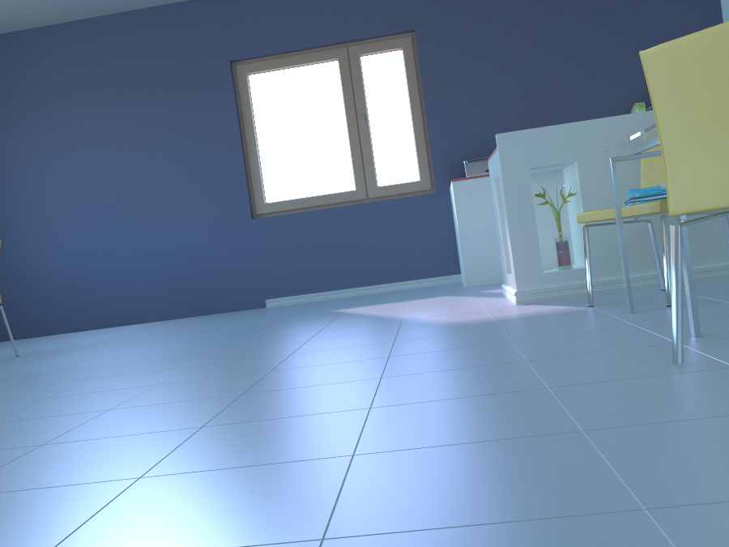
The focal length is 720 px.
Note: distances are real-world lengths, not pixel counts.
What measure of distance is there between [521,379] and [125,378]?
1585 mm

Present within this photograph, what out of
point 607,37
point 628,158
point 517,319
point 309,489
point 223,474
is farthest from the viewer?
point 607,37

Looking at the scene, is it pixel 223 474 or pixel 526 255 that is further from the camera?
pixel 526 255

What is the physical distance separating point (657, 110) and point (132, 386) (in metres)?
1.80

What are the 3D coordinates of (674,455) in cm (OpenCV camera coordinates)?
(44, 26, 103)

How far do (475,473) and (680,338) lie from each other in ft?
2.53

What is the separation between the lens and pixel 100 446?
5.19ft

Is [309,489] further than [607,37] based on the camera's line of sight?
No

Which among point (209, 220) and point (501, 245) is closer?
point (501, 245)

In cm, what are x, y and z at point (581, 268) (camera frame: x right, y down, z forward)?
(101, -2, 333)

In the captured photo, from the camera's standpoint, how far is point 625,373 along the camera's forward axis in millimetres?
1596

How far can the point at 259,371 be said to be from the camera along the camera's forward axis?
2.36m

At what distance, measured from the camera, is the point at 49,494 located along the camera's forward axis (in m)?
1.25

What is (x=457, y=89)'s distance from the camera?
551 centimetres

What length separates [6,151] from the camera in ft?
19.2

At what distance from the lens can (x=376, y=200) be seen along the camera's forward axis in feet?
18.6

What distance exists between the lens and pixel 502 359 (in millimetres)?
1983

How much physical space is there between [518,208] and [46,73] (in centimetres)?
432

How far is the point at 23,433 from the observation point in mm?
1850

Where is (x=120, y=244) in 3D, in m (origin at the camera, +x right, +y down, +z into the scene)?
(-1.98, -0.24, 5.81)

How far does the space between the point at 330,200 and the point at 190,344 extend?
2356mm

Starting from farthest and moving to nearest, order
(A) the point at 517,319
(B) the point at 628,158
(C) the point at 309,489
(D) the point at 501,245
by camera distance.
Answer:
(D) the point at 501,245, (A) the point at 517,319, (B) the point at 628,158, (C) the point at 309,489

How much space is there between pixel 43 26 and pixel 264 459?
5.62 m
